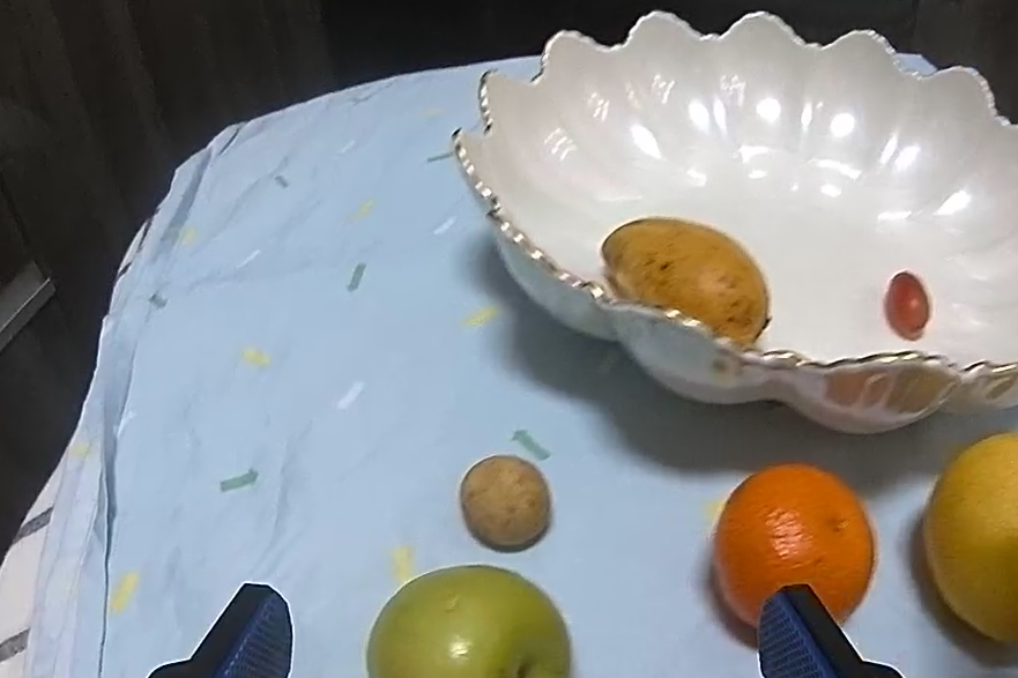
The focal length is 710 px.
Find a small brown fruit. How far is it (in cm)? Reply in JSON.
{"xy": [504, 492], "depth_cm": 20.0}
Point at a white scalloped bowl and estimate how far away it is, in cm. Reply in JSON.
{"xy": [851, 169], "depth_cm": 33.1}
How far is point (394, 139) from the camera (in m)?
0.395
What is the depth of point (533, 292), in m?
0.225
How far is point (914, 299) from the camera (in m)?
0.246
